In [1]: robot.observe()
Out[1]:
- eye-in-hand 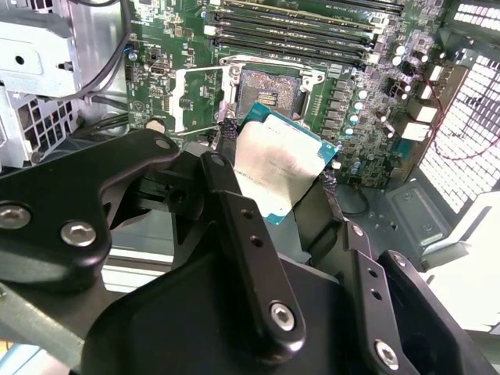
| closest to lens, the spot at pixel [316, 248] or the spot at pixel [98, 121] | The spot at pixel [316, 248]. |
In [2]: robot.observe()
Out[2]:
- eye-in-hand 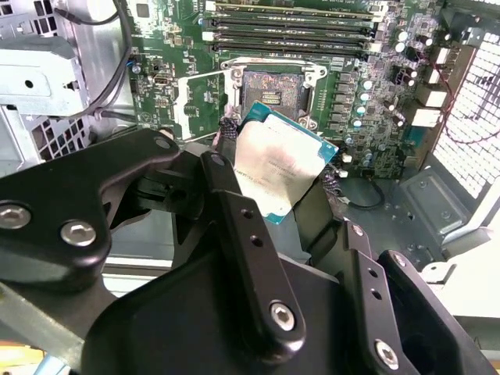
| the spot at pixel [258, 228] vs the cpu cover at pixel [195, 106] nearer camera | The spot at pixel [258, 228]. |
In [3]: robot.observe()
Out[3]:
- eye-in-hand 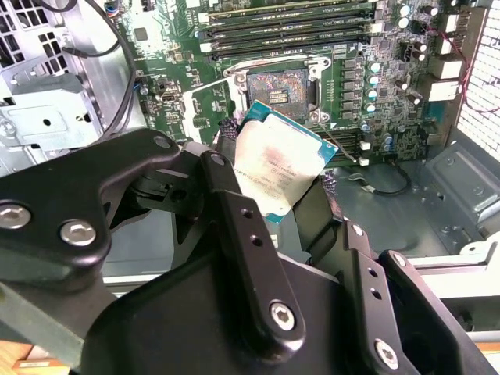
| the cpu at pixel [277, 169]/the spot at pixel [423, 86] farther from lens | The spot at pixel [423, 86]. |
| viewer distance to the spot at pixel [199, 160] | 11 centimeters. |
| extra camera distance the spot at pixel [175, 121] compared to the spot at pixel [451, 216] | 7 centimeters. |
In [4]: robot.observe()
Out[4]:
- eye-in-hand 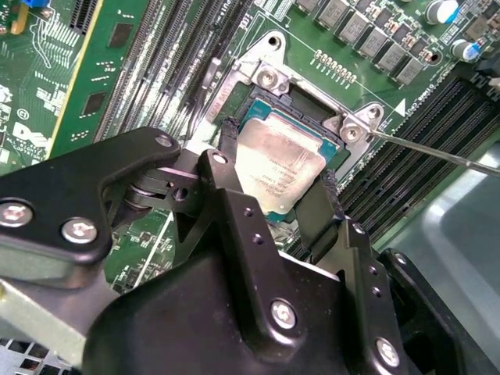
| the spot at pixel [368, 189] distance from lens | 16 centimeters. |
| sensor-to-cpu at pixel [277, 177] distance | 15 centimeters. |
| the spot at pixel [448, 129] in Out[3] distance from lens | 30 centimeters. |
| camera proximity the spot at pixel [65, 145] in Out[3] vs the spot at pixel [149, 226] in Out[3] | The spot at pixel [65, 145] in Out[3]. |
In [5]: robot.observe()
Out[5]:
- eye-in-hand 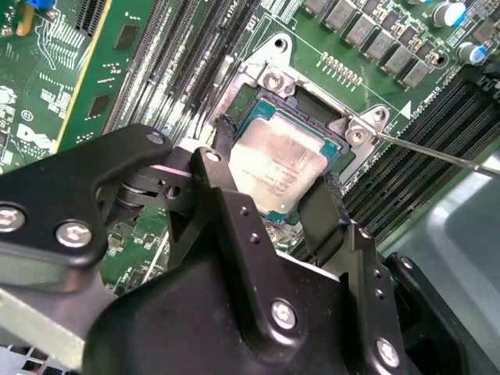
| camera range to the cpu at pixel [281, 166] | 15 centimeters. |
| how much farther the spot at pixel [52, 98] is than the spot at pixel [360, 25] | 2 centimeters. |
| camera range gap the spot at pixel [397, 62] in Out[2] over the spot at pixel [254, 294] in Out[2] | 23 centimeters. |
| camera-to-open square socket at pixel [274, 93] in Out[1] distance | 31 centimeters. |
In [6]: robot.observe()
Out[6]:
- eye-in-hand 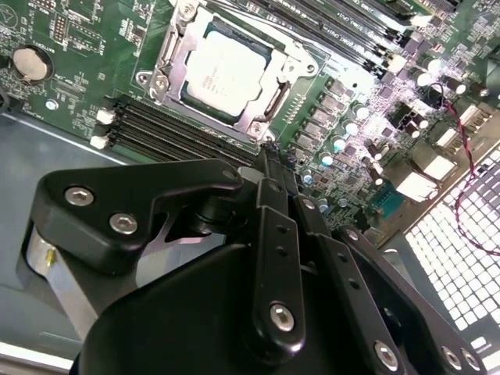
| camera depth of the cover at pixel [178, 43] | 19 centimeters. |
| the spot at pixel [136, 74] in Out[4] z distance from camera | 13 centimeters. |
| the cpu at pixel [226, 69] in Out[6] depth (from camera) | 19 centimeters. |
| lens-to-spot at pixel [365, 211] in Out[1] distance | 34 centimeters. |
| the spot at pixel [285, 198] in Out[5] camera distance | 16 centimeters. |
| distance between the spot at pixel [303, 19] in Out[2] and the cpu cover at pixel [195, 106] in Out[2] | 13 centimeters. |
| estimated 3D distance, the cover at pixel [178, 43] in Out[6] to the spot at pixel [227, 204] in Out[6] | 13 centimeters. |
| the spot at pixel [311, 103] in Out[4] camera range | 14 centimeters. |
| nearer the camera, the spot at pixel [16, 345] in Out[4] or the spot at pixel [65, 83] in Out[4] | The spot at pixel [65, 83] in Out[4]. |
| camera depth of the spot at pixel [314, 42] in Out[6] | 19 centimeters. |
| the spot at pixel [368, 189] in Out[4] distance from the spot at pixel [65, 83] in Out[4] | 15 centimeters. |
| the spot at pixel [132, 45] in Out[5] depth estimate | 12 centimeters. |
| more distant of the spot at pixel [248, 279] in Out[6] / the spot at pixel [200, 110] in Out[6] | The spot at pixel [200, 110] in Out[6]. |
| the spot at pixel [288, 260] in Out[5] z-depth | 9 centimeters. |
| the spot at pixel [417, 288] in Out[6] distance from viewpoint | 20 centimeters. |
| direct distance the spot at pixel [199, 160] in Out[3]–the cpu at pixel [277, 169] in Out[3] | 4 centimeters. |
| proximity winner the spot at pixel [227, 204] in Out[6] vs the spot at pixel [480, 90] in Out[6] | The spot at pixel [227, 204] in Out[6]. |
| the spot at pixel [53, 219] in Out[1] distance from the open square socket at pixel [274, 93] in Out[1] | 27 centimeters. |
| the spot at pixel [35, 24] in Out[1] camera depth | 21 centimeters. |
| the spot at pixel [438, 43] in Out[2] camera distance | 28 centimeters. |
